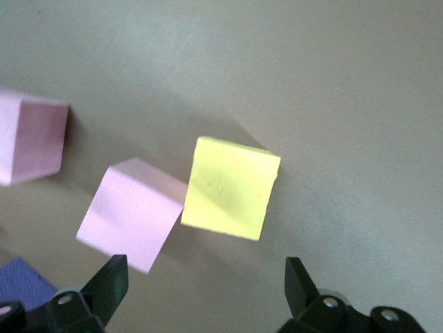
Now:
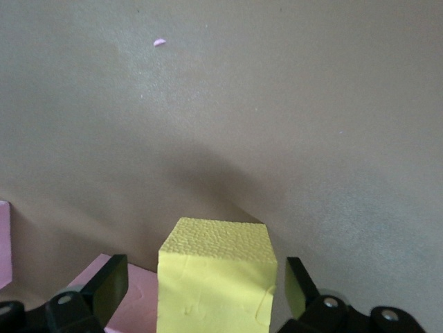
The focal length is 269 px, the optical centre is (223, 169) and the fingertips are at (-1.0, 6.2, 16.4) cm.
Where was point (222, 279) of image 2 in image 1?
[239, 164]
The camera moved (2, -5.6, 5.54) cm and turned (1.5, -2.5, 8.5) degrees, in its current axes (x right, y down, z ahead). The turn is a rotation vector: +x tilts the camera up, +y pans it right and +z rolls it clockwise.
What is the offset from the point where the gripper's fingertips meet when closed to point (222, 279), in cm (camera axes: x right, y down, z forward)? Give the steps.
Match in image 1: (239, 164)
Lens distortion: small
With the camera's turn undone = (239, 164) rotated by (-1.5, 2.5, -8.5) degrees = (250, 168)
Disparity in y = 168 - 279 = -111 px
Pixels from centre = 168 - 169 = -1 px
Depth = (focal length × move down - pixels from centre × move ahead) / disparity = (269 × (-5.6) - (-1) × 5.54) / (-111) = (-1506.4 - (-5.54)) / (-111) = -1500.86 / (-111) = 13.5 cm
Right of the camera = (x - centre x) × depth / focal length = (222 - 223) × 13.5 / 269 = -0.1 cm
Down from the camera = (y - centre y) × depth / focal length = (279 - 169) × 13.5 / 269 = 5.5 cm
Offset = (right, down, depth) - fingertips = (-0.1, 5.5, 13.5) - (-1.0, 6.2, 16.4) = (0.9, -0.7, -2.9) cm
Between the fingers? maybe
